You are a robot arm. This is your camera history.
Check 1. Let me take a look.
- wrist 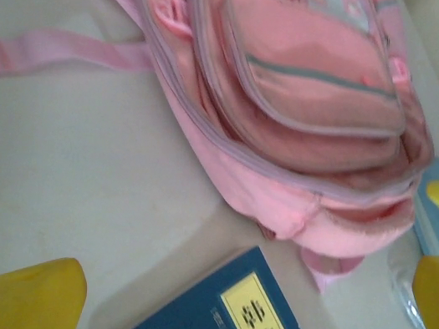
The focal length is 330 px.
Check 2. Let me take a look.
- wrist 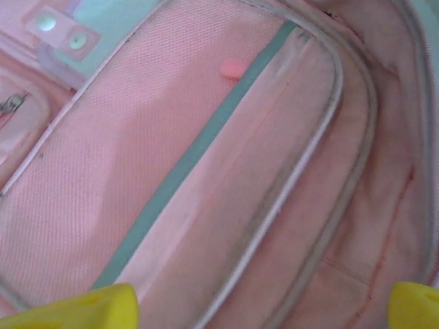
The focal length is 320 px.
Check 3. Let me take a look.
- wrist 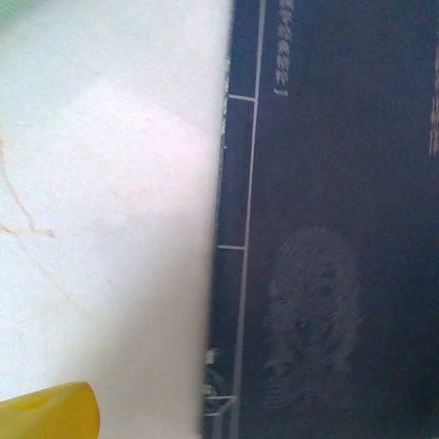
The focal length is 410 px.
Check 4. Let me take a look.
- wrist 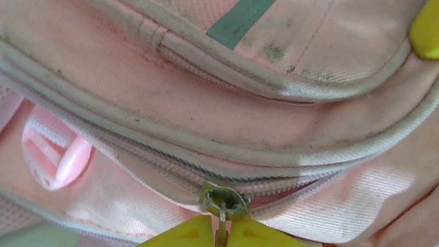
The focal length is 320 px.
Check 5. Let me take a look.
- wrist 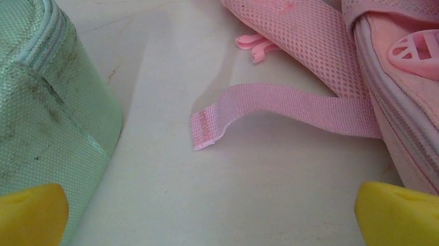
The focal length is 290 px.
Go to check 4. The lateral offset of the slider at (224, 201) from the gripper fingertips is 0.1 centimeters to the right.
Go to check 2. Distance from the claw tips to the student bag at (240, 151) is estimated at 9.2 centimeters.
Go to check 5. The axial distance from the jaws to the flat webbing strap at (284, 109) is 7.5 centimeters.
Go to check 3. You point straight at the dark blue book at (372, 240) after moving 3.6 centimeters to the right and 1.0 centimeters up.
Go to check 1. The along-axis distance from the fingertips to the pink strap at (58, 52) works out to 16.6 centimeters.
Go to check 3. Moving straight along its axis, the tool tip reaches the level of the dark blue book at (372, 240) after 6.7 centimeters.
